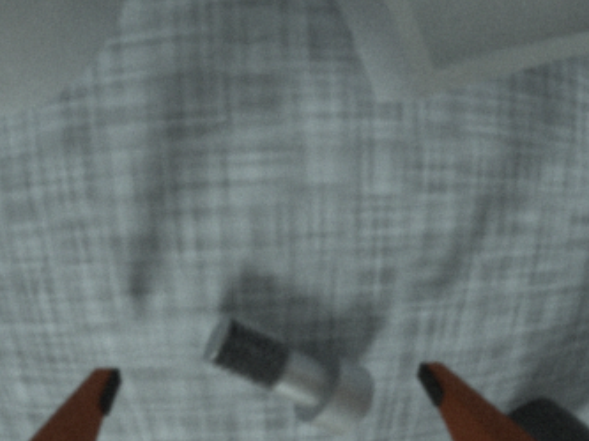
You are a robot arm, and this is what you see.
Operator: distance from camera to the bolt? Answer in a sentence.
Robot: I'd say 113 millimetres.
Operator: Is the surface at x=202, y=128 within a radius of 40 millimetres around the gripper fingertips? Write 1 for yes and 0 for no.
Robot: 0
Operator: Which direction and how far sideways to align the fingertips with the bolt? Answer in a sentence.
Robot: I'd say 6 millimetres right.
